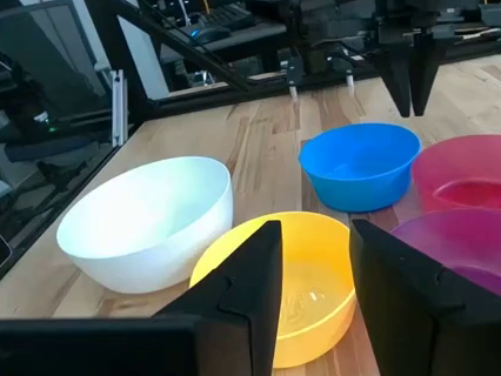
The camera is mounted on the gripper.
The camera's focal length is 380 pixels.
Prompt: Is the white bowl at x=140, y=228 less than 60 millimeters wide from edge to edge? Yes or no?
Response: No.

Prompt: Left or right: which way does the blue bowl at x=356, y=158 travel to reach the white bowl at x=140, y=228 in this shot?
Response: Left.

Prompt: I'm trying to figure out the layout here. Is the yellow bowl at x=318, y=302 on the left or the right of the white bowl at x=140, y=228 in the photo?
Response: Right.

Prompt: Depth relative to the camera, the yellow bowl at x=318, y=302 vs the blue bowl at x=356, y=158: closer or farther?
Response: Closer.

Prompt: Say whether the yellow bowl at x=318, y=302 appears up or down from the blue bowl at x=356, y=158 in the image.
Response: Down.

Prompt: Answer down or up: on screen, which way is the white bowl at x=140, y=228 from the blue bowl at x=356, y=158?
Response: Down.

